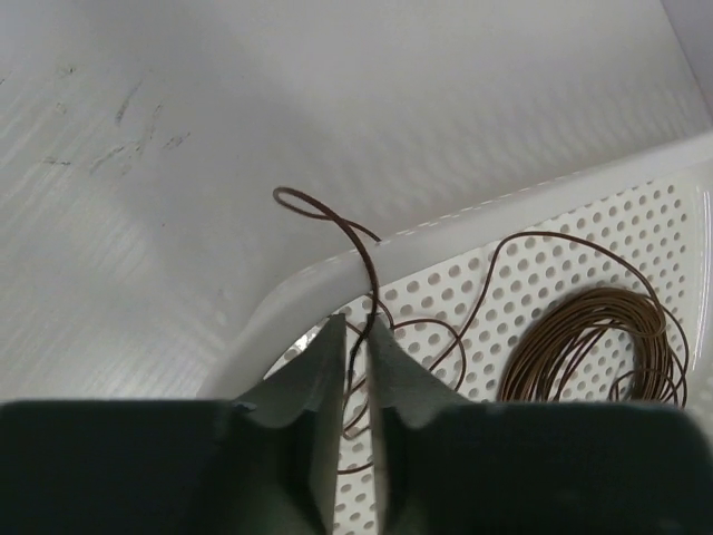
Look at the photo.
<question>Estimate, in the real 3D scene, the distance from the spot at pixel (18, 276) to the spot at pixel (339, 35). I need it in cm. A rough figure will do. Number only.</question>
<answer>16</answer>
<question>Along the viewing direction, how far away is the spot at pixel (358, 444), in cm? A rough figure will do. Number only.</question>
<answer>23</answer>
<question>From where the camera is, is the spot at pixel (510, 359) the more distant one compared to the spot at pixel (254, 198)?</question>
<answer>Yes</answer>
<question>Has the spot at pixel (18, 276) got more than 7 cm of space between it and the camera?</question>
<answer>Yes</answer>
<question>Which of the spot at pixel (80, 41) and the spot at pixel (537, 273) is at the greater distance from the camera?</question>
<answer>spot at pixel (537, 273)</answer>
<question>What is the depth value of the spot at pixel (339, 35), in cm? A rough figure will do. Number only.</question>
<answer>18</answer>
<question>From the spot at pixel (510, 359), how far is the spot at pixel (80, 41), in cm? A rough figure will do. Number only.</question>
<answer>25</answer>
